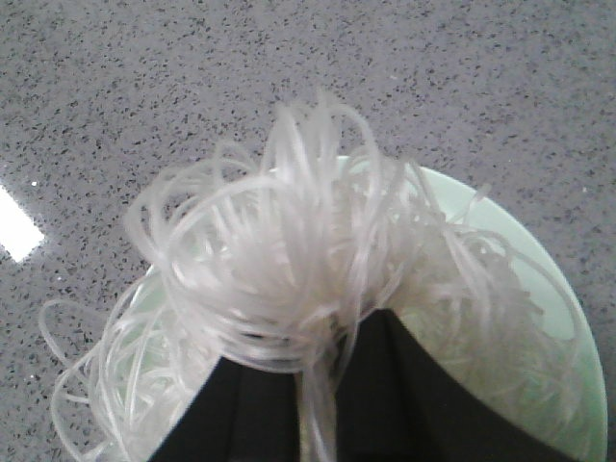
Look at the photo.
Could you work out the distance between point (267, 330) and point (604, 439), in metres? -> About 0.140 metres.
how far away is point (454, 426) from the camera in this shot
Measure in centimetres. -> About 6.7 centimetres.
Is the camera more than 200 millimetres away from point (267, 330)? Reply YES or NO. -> NO.
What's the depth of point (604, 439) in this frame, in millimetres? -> About 163 millimetres.
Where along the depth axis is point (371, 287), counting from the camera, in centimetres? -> About 10.8 centimetres.
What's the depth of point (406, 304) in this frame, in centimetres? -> About 13.0 centimetres.
